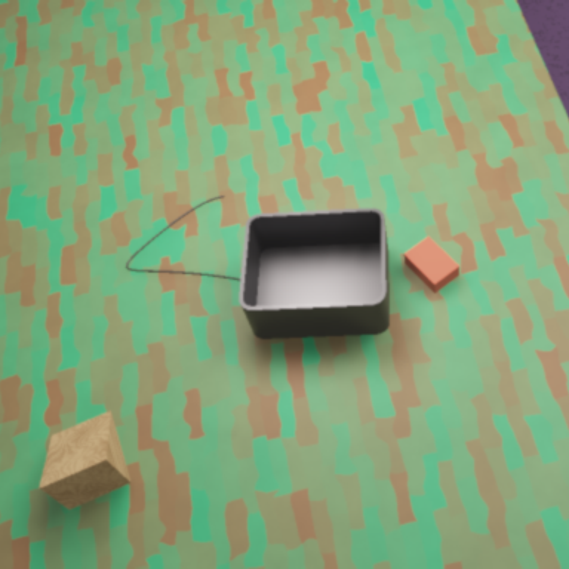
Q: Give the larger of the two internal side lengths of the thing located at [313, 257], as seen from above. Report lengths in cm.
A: 16.6 cm.
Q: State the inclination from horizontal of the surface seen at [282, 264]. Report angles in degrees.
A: 0 degrees.
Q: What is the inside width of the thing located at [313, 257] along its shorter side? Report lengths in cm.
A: 13.0 cm.
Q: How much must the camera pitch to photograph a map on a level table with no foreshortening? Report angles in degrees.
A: 33 degrees.
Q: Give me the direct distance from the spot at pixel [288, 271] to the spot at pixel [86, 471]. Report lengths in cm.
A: 35.2 cm.
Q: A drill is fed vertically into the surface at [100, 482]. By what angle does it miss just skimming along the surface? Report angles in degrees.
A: 0 degrees.
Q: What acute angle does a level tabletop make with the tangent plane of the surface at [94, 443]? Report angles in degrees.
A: 39 degrees.
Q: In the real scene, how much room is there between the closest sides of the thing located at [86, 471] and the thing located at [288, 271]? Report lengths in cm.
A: 19.6 cm.
